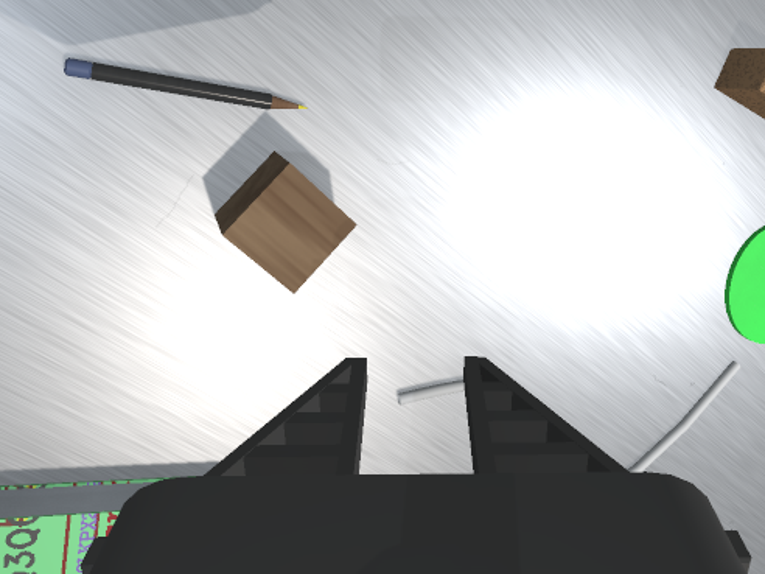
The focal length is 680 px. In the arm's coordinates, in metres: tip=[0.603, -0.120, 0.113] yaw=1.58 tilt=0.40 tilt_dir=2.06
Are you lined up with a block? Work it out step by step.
Block: pixel (283, 223)
Going straight down, the gripper lands at: (294, 225)
Gap right in the picture ≈ -0.005 m
Gap up in the picture ≈ 0.001 m
Picture right, in the arm's axes = (cos(yaw), sin(yaw)) = (cos(1.58), sin(1.58)) = (-0.009, 1.000)
Picture up, in the arm's axes = (-sin(yaw), cos(yaw)) = (-1.000, -0.009)
Move = gap right × picture right + gap up × picture up = -0.005 × (-0.009, 1.000) + 0.001 × (-1.000, -0.009) = (-0.001, -0.005) m
New position = tip + move = (0.603, -0.120) + (-0.001, -0.005) = (0.602, -0.125) m
Length of the move = √((-0.001)² + (-0.005)²) = 0.005 m
Lined up (within 0.02 m)? 0.005 < 0.02, so yes
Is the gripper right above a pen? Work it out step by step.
Pen: pixel (174, 84)
Going straight down, the gripper lands at: (294, 225)
Gap right in the picture ≈ -0.043 m
Gap up in the picture ≈ 0.058 m
Picture right, in the arm's axes = (cos(yaw), sin(yaw)) = (cos(1.58), sin(1.58)) = (-0.009, 1.000)
Picture up, in the arm's axes = (-sin(yaw), cos(yaw)) = (-1.000, -0.009)
Move = gap right × picture right + gap up × picture up = -0.043 × (-0.009, 1.000) + 0.058 × (-1.000, -0.009) = (-0.058, -0.044) m
New position = tip + move = (0.603, -0.120) + (-0.058, -0.044) = (0.545, -0.164) m
Length of the move = √((-0.058)² + (-0.044)²) = 0.073 m
Lined up (within 0.02 m)? 0.073 ≥ 0.02, so no
